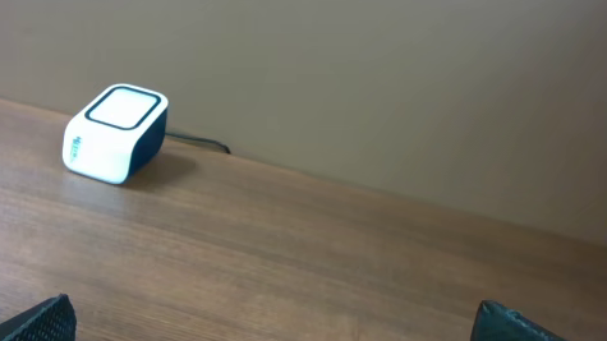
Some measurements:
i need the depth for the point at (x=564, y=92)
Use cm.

57.3 centimetres or so.

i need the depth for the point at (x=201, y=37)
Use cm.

57.6 centimetres or so.

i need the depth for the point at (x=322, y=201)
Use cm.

58.0 centimetres or so.

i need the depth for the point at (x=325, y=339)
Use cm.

35.2 centimetres or so.

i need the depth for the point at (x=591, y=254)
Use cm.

62.7 centimetres or so.

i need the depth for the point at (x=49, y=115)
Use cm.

61.5 centimetres or so.

